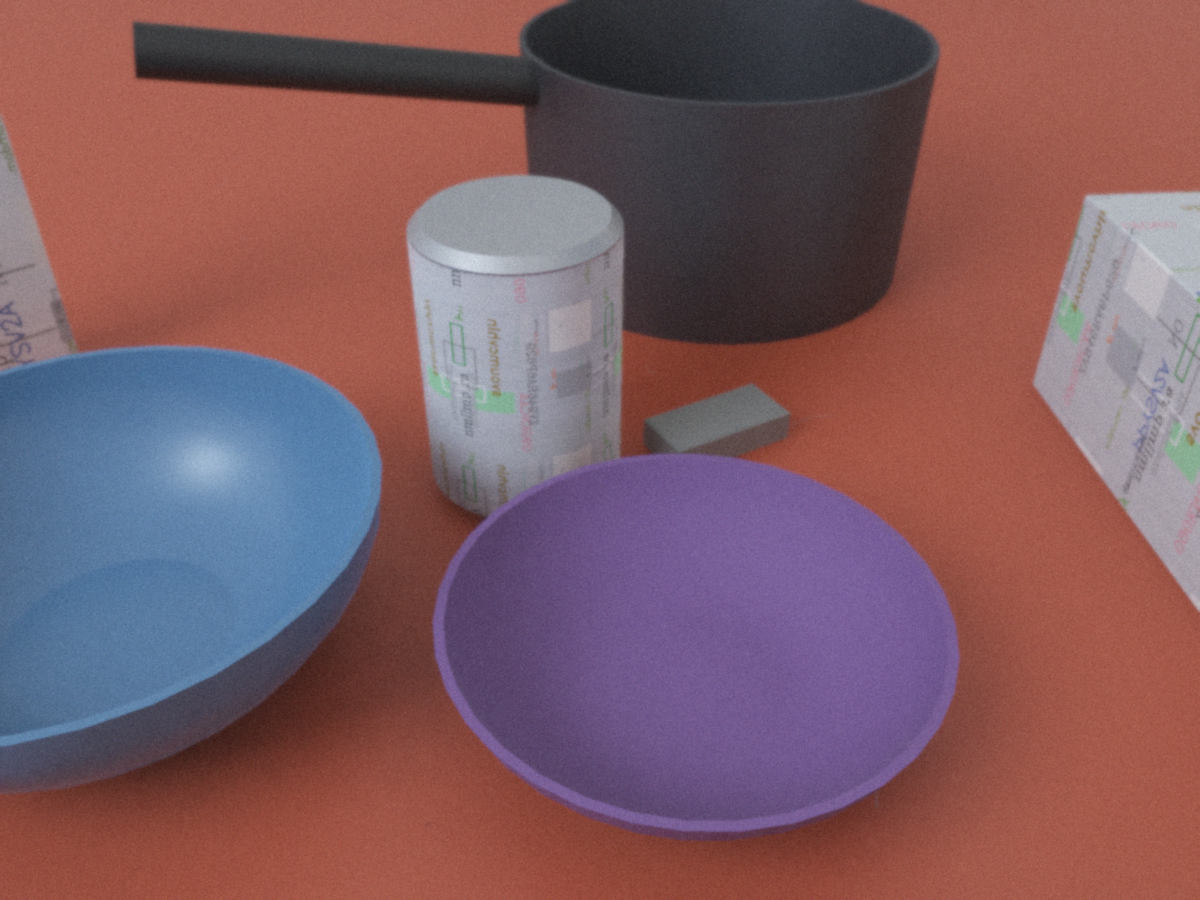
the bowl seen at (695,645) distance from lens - 0.355 metres
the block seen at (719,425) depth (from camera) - 0.438 metres
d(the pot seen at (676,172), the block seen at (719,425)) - 0.114 metres
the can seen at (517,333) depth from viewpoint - 0.357 metres
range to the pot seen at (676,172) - 0.467 metres
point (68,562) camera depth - 0.384 metres
